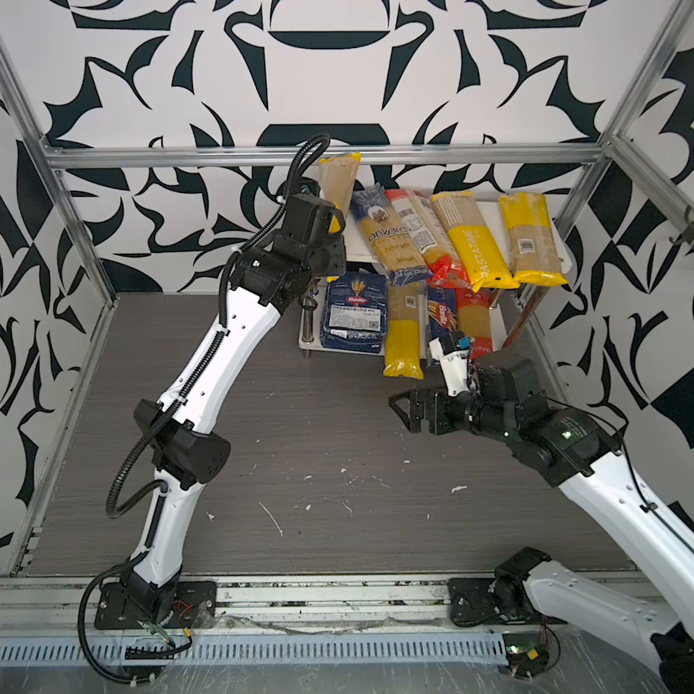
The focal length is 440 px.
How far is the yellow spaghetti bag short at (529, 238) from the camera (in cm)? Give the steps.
Physical size ≈ 8.5 cm
Edges: (505, 242), (553, 235)
Size in pixels = √((553 − 505)² + (242 − 235)²) = 49 px
Distance = focal length × physical size / size in pixels = 440 × 8.5 / 49 = 76.3 cm
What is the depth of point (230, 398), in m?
0.562
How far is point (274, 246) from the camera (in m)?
0.591
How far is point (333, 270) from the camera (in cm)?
70.5
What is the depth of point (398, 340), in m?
1.024
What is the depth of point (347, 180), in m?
0.836
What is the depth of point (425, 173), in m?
1.005
